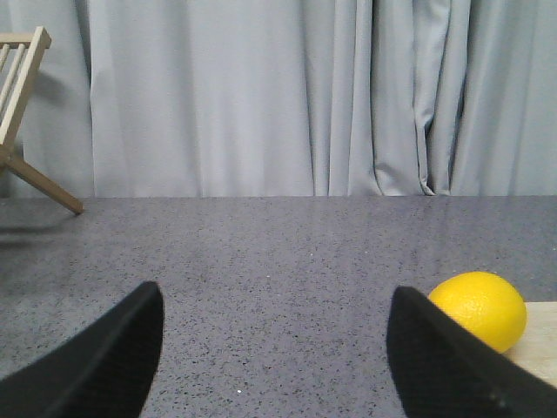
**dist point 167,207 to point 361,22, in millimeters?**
417 millimeters or so.

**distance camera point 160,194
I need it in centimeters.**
About 75.0 centimeters.

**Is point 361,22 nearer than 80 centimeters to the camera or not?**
Yes

